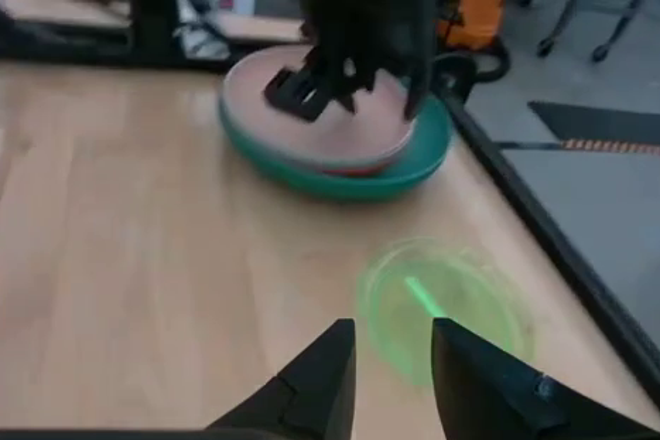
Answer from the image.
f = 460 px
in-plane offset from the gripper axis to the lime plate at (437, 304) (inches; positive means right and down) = (2.6, 4.7)
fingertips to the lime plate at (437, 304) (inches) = 11.6
